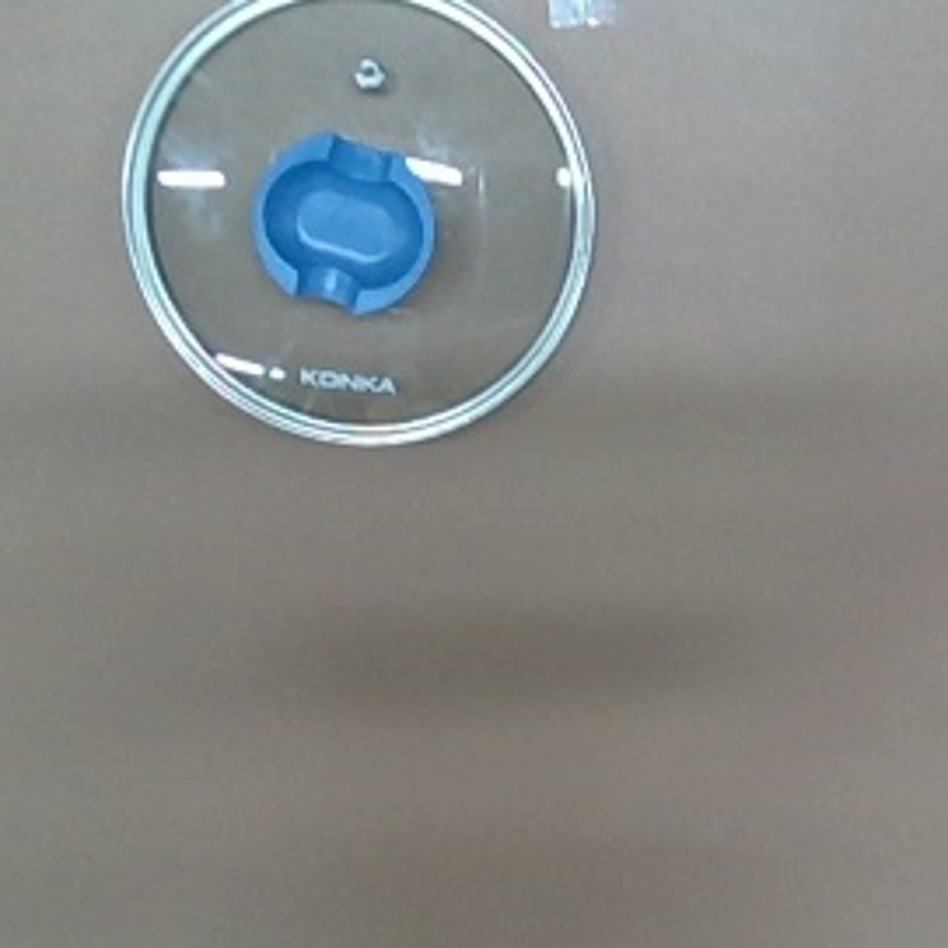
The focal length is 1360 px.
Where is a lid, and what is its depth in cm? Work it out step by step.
Position in the image: (358, 190)
Opposite edges: (188, 39), (526, 378)
Size in the image = sqrt((526 - 188)^2 + (378 - 39)^2) = 479 px
Physical size ≈ 17.0 cm
Distance = focal length * physical size / size in the image = 1360 * 17.0 / 479 = 48.3 cm
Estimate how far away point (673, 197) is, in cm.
50.9
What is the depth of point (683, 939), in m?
0.603
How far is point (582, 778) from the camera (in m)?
0.576
